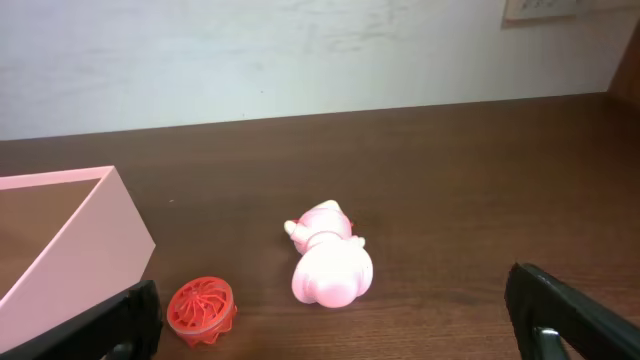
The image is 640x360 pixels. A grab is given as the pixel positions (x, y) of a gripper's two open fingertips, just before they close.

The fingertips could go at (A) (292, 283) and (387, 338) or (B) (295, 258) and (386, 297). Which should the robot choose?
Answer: B

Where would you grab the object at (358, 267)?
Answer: [[278, 277], [389, 281]]

